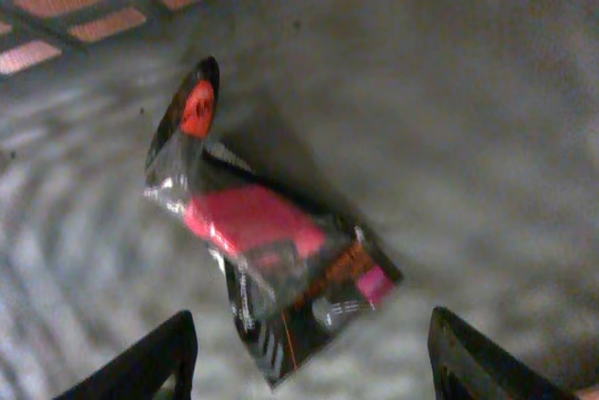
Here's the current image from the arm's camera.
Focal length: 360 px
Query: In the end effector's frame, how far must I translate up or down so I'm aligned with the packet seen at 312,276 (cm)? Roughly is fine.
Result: Down by 3 centimetres.
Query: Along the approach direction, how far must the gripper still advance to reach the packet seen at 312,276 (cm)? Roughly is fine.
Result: Approx. 7 centimetres.
